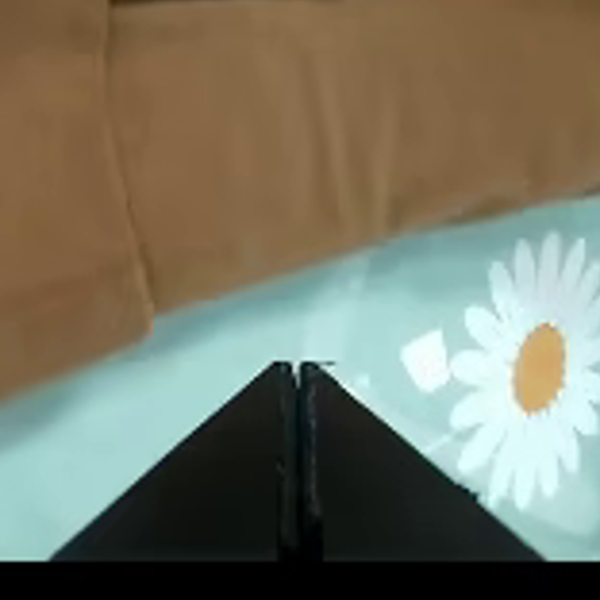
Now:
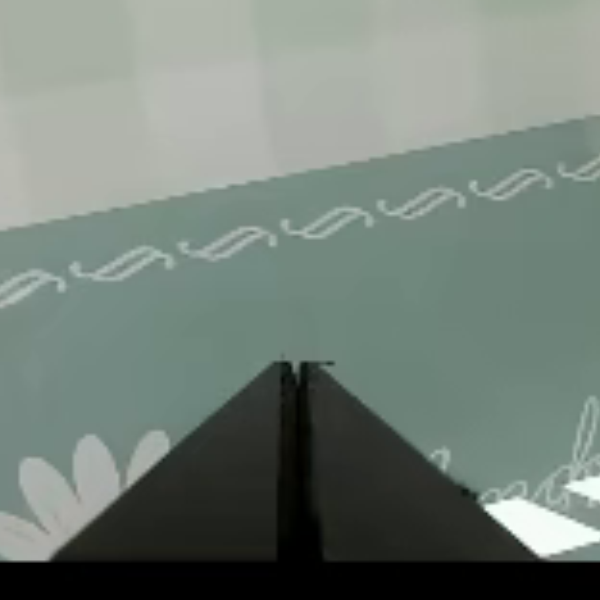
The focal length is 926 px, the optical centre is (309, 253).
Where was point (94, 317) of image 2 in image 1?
out of view
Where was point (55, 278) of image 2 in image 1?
out of view
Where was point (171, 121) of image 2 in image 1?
out of view
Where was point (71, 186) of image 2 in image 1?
out of view
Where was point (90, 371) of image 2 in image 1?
out of view
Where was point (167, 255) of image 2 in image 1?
out of view
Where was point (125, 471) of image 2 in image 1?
out of view
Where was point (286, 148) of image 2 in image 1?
out of view
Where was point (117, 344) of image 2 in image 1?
out of view
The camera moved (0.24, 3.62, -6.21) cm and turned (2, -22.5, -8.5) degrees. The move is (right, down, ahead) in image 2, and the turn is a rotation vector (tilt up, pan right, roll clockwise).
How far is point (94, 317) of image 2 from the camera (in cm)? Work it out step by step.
Match in image 1: out of view, so can't triangulate
Depth ≈ 29.3 cm
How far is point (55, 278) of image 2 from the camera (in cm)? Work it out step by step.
Match in image 1: out of view, so can't triangulate
Depth ≈ 28.8 cm
